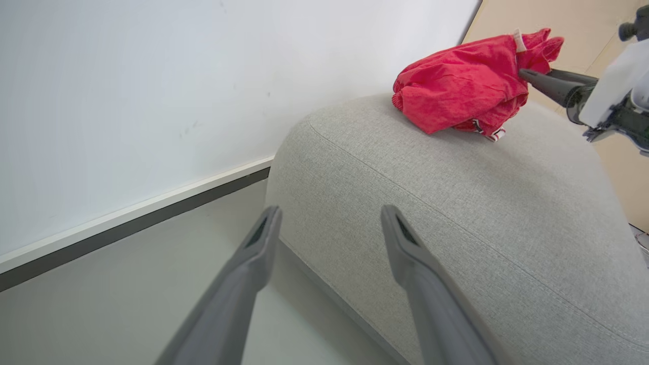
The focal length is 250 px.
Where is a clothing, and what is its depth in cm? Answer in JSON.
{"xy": [460, 89], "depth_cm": 34.1}
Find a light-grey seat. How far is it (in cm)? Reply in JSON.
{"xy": [508, 204], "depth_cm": 29.7}
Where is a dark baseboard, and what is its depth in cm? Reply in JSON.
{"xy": [221, 191], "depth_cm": 64.5}
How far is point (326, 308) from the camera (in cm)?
50.6
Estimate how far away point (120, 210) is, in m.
0.467
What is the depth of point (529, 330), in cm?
24.8
